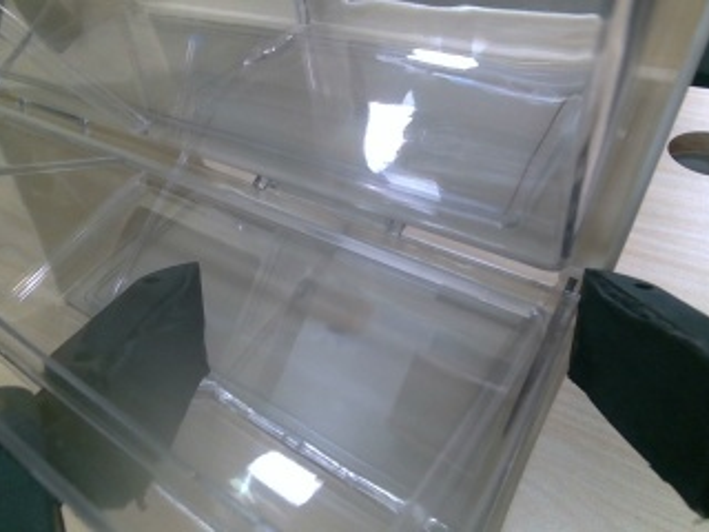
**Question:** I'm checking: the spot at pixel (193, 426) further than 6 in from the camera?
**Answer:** Yes.

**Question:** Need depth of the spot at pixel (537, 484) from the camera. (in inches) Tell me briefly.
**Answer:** The spot at pixel (537, 484) sits about 7.7 in away.

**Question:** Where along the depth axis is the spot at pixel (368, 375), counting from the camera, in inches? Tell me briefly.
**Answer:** Close to 9.1 in.

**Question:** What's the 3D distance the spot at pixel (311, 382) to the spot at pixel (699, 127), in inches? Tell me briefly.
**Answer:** My estimate is 12.7 in.

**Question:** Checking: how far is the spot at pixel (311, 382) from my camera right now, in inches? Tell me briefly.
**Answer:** Close to 9.2 in.

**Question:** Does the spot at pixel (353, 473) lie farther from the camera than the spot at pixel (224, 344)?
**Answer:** No.

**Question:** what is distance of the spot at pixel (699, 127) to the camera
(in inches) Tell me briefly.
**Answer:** It's about 13.4 in away.

